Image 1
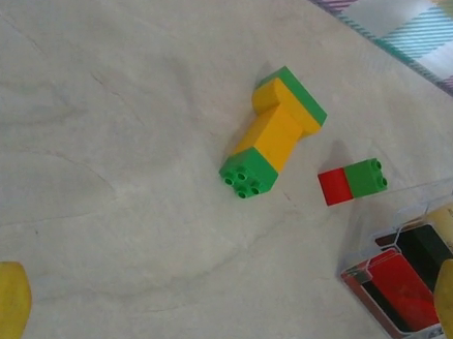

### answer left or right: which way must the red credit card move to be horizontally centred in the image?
left

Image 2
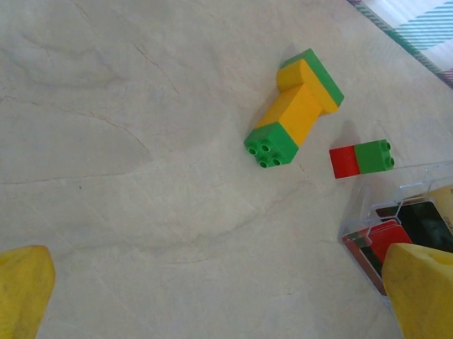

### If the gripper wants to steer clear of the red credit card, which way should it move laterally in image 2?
left

